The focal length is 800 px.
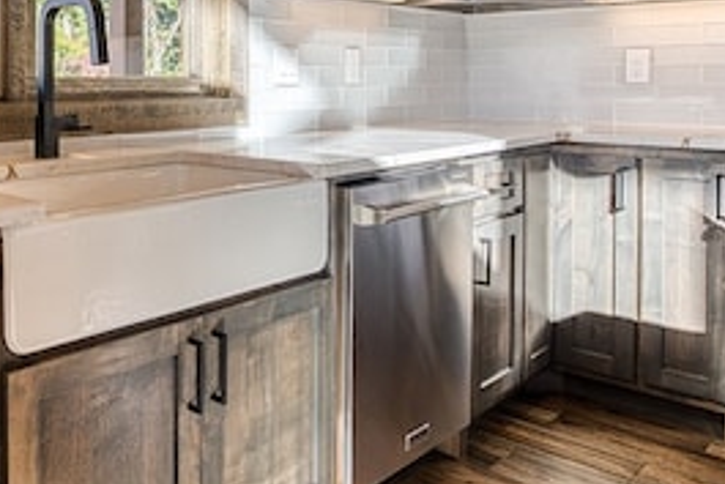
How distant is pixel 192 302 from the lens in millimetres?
1584

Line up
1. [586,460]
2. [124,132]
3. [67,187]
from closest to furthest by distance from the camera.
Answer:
[67,187] → [124,132] → [586,460]

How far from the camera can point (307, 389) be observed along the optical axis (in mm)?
1974

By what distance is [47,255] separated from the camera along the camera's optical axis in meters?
1.27

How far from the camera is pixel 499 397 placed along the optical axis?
2.76m

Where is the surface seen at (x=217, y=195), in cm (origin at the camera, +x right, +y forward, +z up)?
(-30, 161, 10)

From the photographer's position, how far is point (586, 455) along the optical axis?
2734 millimetres

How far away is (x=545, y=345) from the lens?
9.94 ft

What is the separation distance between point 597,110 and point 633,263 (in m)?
0.84

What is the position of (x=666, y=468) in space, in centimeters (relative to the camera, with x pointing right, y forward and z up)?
(82, 270, -62)

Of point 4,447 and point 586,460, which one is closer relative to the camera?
point 4,447

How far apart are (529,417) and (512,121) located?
123 centimetres

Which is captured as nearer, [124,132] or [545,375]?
[124,132]

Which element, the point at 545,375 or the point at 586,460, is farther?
the point at 545,375

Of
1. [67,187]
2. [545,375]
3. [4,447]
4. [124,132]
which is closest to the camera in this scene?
[4,447]

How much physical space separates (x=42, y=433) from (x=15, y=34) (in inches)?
41.1

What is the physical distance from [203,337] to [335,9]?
1671 millimetres

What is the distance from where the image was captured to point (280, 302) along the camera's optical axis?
6.00 ft

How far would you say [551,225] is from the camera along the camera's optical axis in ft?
9.70

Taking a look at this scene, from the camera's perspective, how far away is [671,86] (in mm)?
3348

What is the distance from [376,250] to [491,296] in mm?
693

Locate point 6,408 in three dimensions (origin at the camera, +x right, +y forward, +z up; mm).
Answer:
(-572, 1250, -271)

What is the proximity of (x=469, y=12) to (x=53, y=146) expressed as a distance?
7.74 feet
